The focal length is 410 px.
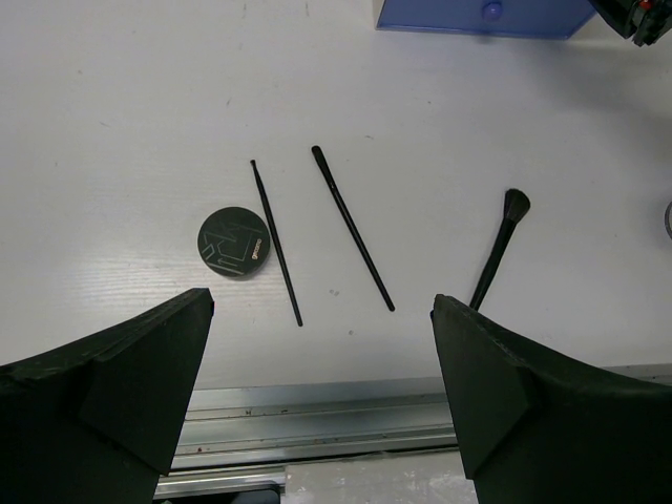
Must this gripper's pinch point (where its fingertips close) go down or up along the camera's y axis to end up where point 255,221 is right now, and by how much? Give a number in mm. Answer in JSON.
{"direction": "up", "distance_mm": 47}

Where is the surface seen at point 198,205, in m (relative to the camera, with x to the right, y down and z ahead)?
(-0.128, -0.047, 0.383)

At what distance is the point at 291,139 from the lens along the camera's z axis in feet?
1.327

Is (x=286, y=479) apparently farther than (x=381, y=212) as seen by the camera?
No

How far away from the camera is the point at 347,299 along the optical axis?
39.0 centimetres

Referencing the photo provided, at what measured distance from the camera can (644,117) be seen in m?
0.463

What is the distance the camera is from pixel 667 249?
444 mm

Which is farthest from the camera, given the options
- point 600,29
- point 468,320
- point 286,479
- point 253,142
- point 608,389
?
point 600,29

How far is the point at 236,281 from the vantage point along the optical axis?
379 mm

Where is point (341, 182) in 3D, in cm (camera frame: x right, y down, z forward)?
(0.6, -7.2, 40.5)

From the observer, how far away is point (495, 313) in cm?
40.8

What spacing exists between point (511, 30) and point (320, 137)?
247 millimetres

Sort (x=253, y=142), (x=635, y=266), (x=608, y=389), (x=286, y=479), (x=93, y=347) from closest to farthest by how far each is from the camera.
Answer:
(x=608, y=389) → (x=93, y=347) → (x=286, y=479) → (x=253, y=142) → (x=635, y=266)

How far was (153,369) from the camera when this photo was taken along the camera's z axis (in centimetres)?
10.5

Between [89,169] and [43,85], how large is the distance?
9.2 centimetres

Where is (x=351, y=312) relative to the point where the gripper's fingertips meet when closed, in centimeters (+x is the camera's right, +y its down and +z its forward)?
(2.0, 3.6, 24.0)

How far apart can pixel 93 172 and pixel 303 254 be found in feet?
0.677

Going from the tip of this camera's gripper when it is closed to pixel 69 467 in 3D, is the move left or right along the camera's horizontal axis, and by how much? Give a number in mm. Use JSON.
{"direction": "left", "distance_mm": 42}

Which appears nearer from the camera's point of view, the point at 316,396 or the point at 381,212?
the point at 316,396

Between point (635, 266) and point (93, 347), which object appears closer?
point (93, 347)

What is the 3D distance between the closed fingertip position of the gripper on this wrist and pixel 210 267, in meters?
0.225

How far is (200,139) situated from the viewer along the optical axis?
0.392 metres

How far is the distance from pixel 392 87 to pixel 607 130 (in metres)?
0.248

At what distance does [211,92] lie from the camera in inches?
15.75

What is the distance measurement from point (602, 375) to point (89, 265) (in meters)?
0.393

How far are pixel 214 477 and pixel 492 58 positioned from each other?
50.3 centimetres

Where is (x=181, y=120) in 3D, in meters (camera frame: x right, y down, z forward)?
(-0.148, -0.130, 0.392)
